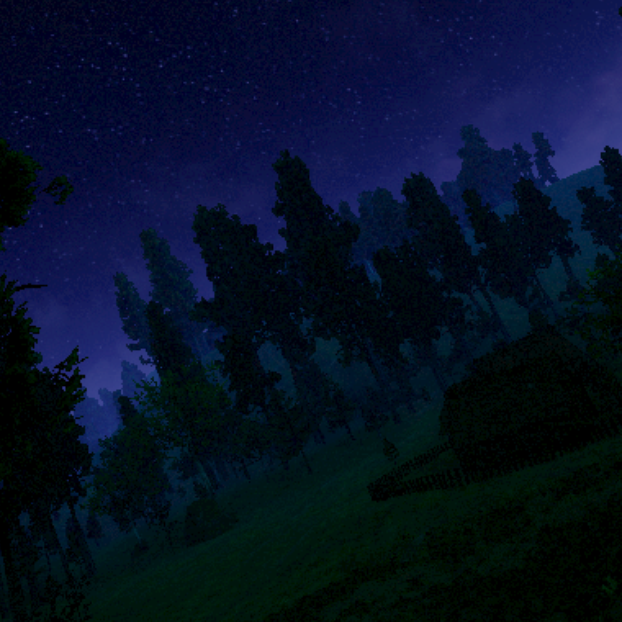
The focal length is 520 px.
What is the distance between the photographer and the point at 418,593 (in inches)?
1111

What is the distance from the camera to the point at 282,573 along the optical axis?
4245 cm

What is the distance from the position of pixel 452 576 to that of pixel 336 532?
16270 mm

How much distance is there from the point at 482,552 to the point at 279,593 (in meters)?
15.9

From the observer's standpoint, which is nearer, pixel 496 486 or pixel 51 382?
pixel 496 486

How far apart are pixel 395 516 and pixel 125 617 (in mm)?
28952

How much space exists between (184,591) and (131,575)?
86.2ft

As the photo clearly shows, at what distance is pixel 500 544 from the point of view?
30.2m

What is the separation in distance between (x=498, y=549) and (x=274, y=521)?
4303 cm

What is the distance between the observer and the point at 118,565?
3098 inches

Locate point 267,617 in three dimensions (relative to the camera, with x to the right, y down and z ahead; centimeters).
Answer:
(-259, 1929, 3444)

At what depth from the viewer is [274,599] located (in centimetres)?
3801

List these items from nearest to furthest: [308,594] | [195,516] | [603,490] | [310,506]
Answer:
[603,490]
[308,594]
[310,506]
[195,516]

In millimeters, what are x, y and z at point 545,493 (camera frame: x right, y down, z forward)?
(15008, 11736, 33709)

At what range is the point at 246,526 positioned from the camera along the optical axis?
72.4 metres

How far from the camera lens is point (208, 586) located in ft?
164

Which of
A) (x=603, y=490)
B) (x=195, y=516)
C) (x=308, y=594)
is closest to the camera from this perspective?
(x=603, y=490)

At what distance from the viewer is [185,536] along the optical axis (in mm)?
76575

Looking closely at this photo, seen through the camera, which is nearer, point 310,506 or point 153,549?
point 310,506

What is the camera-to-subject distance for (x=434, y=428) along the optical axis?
7895cm

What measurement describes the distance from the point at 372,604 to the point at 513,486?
1403cm

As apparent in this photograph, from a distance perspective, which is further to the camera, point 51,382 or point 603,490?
point 51,382

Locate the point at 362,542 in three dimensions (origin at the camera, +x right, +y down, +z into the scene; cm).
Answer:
(390, 1708, 3961)
